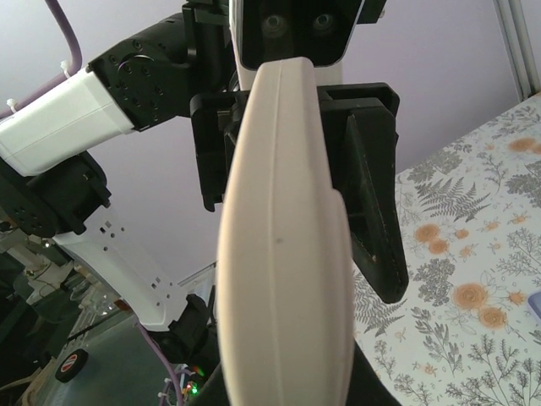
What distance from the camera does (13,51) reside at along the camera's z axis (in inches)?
25.78

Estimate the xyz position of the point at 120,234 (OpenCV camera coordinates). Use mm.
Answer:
(-192, 41, 474)

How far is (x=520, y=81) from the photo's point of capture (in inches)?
28.75

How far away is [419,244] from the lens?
22.48 inches

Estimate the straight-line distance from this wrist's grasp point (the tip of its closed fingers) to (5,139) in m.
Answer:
0.368

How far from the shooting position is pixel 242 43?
145mm

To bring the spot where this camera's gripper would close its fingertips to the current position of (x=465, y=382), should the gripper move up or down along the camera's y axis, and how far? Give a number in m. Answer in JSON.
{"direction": "down", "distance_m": 0.161}

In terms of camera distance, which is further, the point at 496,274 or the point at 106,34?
the point at 106,34

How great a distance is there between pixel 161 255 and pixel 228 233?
867 mm

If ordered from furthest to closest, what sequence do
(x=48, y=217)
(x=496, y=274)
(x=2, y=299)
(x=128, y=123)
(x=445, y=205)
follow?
(x=2, y=299) > (x=445, y=205) > (x=496, y=274) > (x=48, y=217) > (x=128, y=123)

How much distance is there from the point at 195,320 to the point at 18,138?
34.1 cm

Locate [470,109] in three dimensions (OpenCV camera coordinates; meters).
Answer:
(0.432, -0.201, 0.759)

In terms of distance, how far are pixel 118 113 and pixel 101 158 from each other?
20.91 inches

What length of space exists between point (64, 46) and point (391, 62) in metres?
0.604

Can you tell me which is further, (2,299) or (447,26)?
(2,299)

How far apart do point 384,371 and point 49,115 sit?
341 mm

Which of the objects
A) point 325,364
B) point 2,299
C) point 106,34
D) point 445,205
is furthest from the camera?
point 2,299

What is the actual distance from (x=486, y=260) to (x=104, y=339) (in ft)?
2.847

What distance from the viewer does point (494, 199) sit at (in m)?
0.552

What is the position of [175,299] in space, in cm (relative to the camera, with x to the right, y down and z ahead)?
(-13.8, 14.1, 53.4)

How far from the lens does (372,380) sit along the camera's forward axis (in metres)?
0.070

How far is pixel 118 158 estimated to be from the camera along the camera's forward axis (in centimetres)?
75.8

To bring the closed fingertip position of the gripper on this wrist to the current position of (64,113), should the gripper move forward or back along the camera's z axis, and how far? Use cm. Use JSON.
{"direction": "forward", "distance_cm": 21.1}

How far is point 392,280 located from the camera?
0.130m

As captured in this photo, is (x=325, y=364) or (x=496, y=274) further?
(x=496, y=274)

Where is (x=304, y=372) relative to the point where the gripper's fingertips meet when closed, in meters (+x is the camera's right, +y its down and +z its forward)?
(-0.002, -0.010, -0.042)

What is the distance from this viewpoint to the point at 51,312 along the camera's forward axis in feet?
4.650
